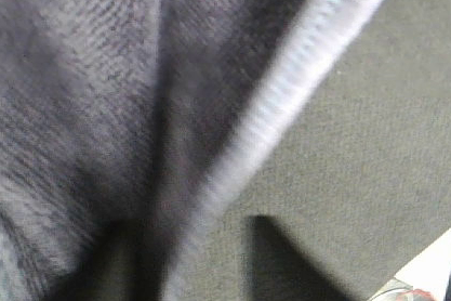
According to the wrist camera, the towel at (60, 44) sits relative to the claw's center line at 49 millimetres up.
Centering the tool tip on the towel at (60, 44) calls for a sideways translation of 24 millimetres to the left.
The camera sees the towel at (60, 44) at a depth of 101 millimetres.
